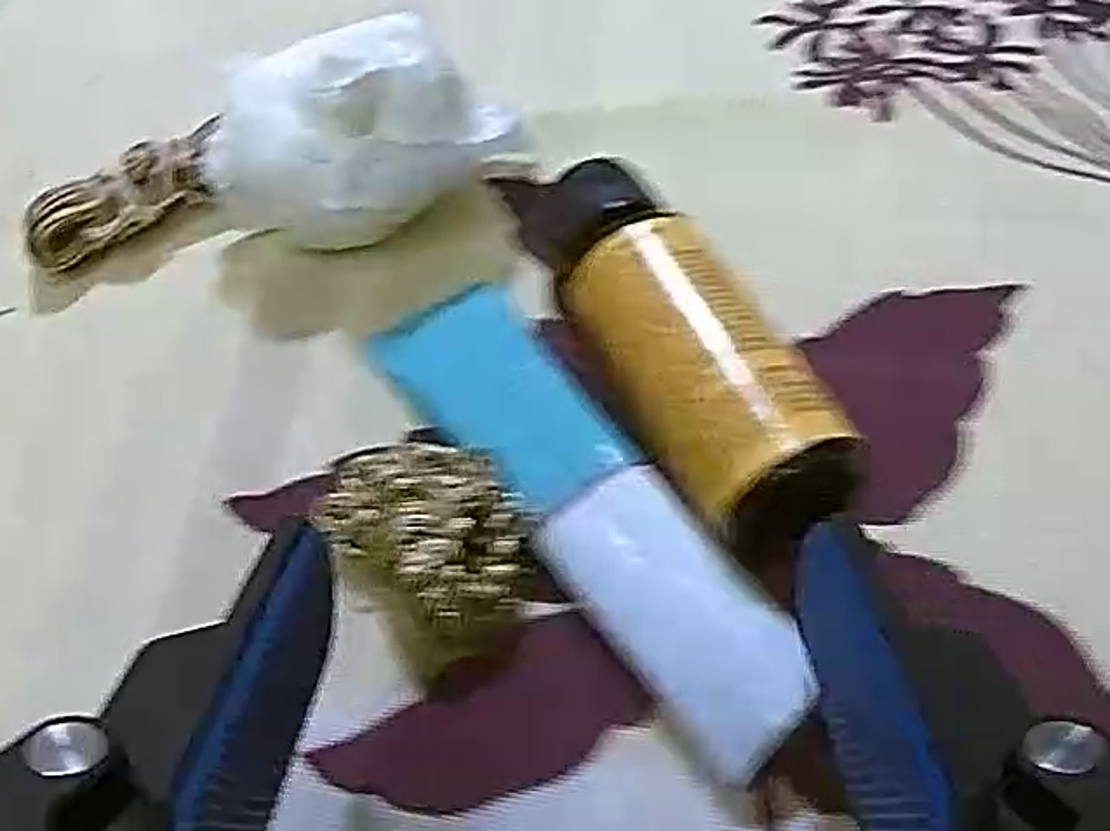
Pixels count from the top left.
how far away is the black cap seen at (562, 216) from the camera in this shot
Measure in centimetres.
Approximately 17.3 centimetres.
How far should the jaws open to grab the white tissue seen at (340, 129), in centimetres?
It's about 5.0 centimetres across.
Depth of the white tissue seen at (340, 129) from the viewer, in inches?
Maybe 7.0 inches.
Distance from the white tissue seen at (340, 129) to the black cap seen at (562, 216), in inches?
roughly 1.6 inches
